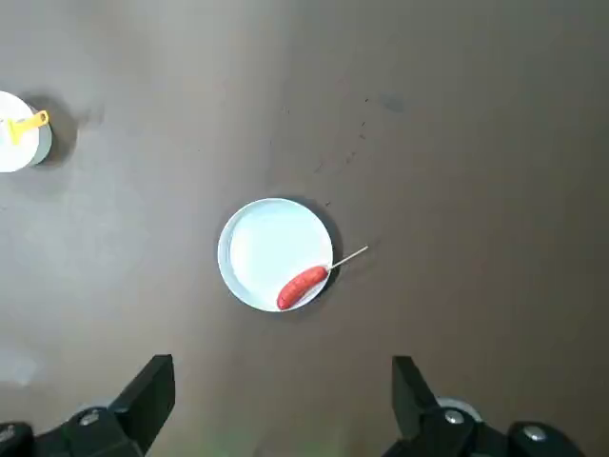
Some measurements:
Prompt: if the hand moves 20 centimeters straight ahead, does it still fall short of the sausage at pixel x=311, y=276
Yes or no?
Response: Yes

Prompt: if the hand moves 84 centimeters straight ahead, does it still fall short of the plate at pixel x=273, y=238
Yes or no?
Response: No

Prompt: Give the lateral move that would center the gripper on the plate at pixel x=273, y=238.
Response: Left by 2 inches

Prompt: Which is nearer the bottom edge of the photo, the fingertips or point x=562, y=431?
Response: Point x=562, y=431

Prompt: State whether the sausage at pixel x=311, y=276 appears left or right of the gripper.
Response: Right

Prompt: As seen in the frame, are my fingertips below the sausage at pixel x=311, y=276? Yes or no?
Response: Yes

